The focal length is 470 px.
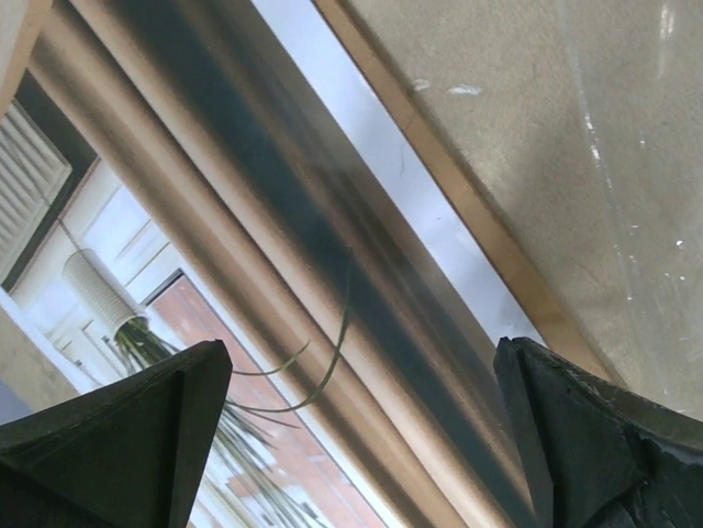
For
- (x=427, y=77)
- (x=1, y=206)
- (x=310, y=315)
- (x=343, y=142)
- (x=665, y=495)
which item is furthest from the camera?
(x=1, y=206)

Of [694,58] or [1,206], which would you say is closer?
[694,58]

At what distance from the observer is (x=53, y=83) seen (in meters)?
0.213

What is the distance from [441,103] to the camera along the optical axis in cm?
13.8

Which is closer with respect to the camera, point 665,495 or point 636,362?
point 665,495

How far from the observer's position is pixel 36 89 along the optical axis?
220 mm

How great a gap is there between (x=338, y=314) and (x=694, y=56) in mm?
140

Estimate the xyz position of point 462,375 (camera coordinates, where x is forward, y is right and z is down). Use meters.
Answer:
(0.175, 0.042, 0.042)

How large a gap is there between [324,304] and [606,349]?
105 millimetres

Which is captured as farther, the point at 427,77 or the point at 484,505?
the point at 484,505

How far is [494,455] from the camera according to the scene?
185mm

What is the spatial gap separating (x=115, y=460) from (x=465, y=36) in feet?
0.423

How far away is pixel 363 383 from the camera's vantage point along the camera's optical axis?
203mm

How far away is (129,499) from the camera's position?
9.5 cm

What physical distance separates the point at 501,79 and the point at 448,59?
1.6 cm

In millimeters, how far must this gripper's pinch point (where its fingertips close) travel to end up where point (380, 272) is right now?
34

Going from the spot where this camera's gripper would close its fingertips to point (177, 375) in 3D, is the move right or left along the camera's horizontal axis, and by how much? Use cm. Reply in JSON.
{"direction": "left", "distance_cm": 4.6}

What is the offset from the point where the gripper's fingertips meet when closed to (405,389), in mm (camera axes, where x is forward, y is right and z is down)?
(44, 18, 25)

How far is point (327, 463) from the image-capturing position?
0.787ft

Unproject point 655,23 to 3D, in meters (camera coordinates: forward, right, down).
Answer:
(0.106, 0.072, -0.057)

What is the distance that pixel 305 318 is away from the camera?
0.662 ft

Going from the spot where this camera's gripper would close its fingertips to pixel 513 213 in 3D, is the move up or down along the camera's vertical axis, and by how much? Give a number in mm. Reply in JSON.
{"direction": "up", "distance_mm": 42}

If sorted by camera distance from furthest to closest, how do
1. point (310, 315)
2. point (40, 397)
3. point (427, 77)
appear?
1. point (40, 397)
2. point (310, 315)
3. point (427, 77)

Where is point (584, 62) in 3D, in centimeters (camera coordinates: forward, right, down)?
(11.6, 6.0, -5.2)

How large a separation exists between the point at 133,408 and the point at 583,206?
124 mm

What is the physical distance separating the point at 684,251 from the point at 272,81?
13.6cm

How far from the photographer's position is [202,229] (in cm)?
20.7
